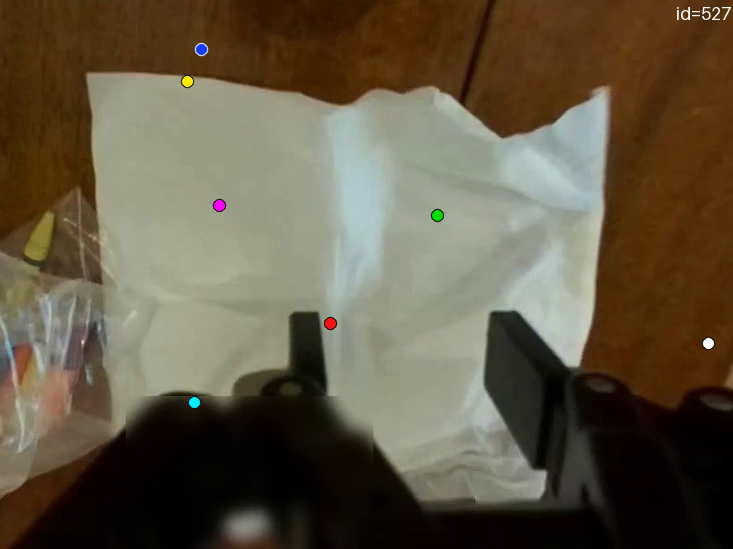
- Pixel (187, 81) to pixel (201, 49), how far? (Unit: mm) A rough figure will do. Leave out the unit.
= 12
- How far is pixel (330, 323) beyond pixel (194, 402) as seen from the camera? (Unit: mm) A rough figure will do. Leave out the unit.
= 107
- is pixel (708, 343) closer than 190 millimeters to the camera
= No
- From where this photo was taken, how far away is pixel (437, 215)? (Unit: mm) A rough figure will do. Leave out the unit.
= 225
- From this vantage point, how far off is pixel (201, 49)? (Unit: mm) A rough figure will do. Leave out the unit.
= 232
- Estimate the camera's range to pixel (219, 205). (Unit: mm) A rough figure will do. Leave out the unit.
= 216
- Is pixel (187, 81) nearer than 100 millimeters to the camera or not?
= No
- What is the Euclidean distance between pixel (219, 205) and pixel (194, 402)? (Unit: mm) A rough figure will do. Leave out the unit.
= 112
